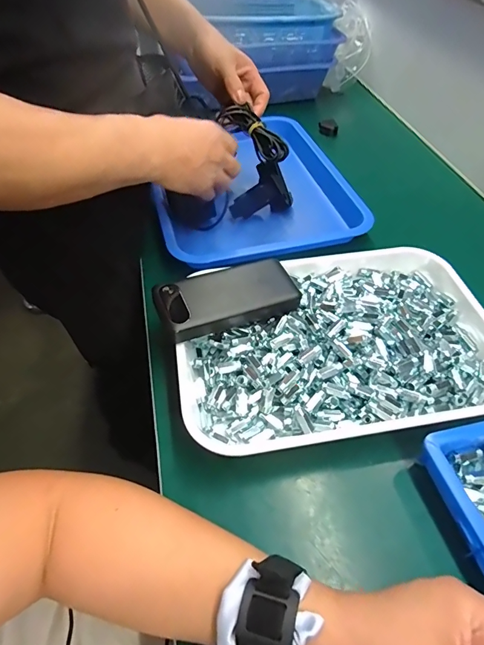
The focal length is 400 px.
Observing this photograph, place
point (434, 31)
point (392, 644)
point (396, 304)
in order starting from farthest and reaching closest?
point (434, 31) → point (396, 304) → point (392, 644)

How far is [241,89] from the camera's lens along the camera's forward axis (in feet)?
1.865

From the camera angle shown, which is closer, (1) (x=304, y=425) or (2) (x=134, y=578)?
(2) (x=134, y=578)

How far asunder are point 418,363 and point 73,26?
1.586 feet

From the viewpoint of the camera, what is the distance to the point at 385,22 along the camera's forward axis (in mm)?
878

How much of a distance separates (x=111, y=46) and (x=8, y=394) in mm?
1210

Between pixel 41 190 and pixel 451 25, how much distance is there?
2.647ft

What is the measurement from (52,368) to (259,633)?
1286 mm

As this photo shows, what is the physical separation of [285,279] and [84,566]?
328 mm

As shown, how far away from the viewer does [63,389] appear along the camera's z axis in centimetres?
134.1

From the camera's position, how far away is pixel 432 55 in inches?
29.84

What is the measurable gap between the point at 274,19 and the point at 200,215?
1.697 ft

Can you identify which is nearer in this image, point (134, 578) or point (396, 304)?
point (134, 578)

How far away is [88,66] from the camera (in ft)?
1.391

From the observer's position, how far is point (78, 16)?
0.395 metres

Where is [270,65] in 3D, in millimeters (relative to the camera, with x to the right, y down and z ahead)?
(61, -544, 848)

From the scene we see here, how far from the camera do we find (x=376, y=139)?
0.819 meters

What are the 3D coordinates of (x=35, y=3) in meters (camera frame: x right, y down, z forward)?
(-0.187, -0.289, 0.362)

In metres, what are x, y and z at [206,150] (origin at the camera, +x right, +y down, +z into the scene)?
(-0.040, -0.192, 0.448)

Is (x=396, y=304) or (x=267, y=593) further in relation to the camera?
(x=396, y=304)

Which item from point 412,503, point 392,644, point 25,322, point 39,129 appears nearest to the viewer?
point 392,644

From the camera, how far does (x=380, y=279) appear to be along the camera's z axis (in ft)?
1.683

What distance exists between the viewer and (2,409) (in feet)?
4.281
